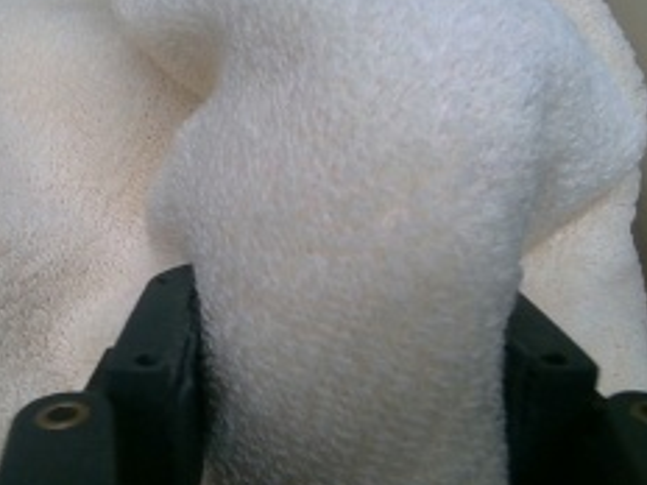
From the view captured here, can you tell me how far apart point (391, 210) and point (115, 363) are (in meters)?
0.040

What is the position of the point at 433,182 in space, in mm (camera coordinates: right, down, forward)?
(14, -8, 81)

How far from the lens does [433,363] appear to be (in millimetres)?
78

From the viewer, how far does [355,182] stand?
8.2cm

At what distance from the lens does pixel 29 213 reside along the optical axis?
11.5 centimetres

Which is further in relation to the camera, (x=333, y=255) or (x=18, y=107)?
(x=18, y=107)

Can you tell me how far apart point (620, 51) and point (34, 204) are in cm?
11.2

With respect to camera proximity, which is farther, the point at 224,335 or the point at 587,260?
the point at 587,260

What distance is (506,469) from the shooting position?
7.9cm

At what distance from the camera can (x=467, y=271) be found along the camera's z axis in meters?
0.079

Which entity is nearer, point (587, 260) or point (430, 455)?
point (430, 455)

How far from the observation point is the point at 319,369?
0.079 m

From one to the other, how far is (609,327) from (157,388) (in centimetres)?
8.9

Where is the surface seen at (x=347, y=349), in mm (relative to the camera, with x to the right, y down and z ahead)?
(3, 14, 78)

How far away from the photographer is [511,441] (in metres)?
0.079

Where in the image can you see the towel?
(355, 266)

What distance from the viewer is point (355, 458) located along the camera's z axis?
0.253 ft
